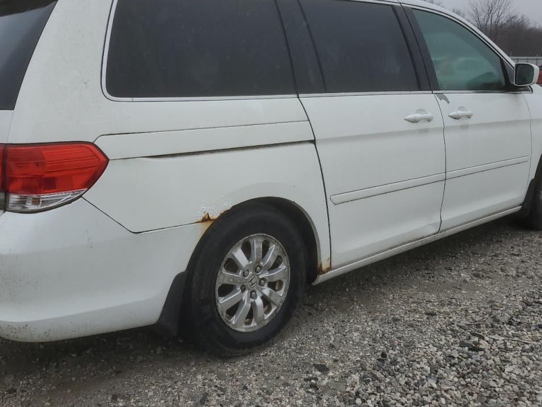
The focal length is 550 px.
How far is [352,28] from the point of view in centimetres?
314

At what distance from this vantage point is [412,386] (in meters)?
2.50

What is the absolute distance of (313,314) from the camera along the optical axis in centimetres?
322

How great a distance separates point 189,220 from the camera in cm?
230

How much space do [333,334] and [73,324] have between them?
140cm

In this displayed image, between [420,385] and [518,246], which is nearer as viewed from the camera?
[420,385]

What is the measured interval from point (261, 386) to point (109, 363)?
2.48 feet

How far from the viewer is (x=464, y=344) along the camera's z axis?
9.39 ft

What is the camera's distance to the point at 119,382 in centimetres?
251

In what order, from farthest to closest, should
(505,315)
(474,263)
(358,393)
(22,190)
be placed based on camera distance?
(474,263) → (505,315) → (358,393) → (22,190)

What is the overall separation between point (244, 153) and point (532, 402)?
1600 millimetres

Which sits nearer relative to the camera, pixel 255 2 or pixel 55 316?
pixel 55 316

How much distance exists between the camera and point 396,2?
11.4ft

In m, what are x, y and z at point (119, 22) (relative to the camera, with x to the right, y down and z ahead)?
(-0.62, -0.74, 2.22)

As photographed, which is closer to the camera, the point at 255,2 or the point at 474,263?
the point at 255,2

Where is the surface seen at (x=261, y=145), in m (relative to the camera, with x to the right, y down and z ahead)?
(-0.04, -0.27, 2.54)

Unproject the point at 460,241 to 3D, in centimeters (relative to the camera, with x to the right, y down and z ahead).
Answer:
(152, 30, 454)

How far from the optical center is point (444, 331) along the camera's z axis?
300cm

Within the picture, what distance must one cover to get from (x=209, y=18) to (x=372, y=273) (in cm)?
213

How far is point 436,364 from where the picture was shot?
2674 mm

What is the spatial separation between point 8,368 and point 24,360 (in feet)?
0.28

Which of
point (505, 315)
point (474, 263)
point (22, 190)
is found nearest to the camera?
point (22, 190)

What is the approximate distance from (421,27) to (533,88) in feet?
4.50
